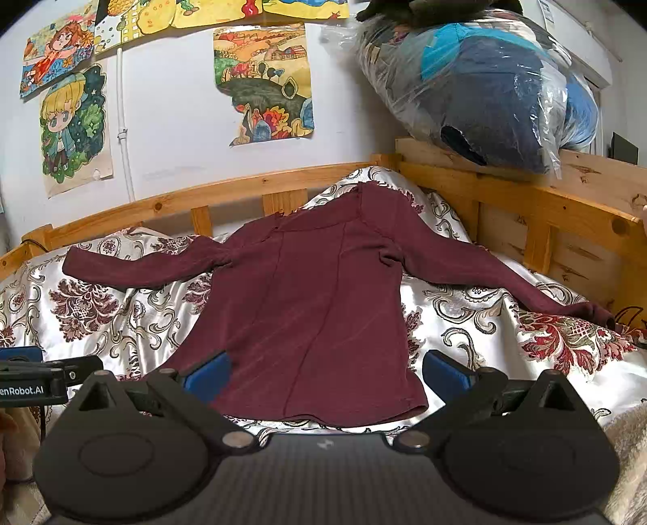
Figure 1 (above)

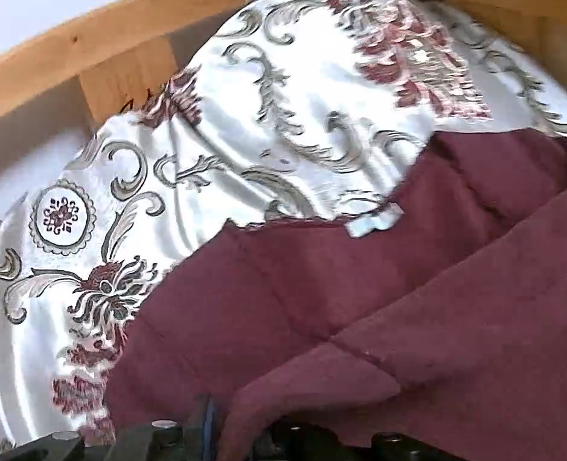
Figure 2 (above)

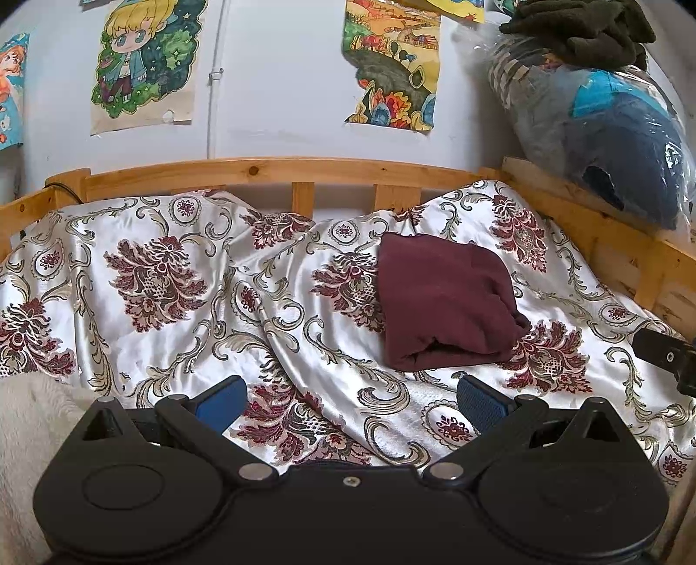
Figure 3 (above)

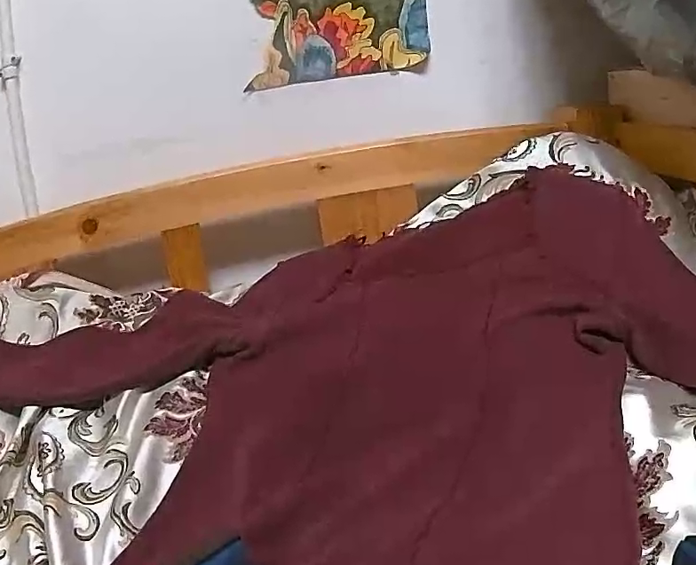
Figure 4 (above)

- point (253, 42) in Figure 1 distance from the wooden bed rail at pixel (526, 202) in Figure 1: 770 mm
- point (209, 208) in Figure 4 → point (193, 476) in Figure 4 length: 367 mm
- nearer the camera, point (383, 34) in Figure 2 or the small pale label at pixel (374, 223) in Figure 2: the small pale label at pixel (374, 223) in Figure 2
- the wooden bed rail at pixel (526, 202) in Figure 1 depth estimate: 408 mm
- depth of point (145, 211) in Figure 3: 460 mm
